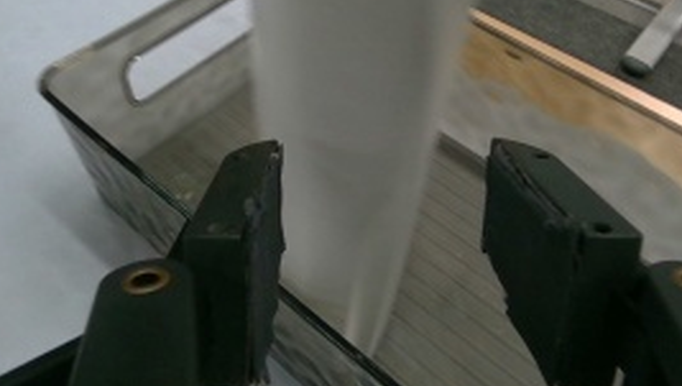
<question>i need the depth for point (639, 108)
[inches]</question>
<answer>Depth: 8.7 inches.</answer>
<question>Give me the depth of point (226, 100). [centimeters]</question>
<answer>Looks like 30.7 centimeters.</answer>
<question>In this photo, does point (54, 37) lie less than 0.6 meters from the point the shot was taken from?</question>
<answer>Yes</answer>
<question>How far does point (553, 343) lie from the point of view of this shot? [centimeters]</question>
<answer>8.0 centimeters.</answer>
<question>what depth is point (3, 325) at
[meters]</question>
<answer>Roughly 0.231 meters.</answer>
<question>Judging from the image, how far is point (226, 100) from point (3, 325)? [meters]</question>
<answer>~0.151 meters</answer>
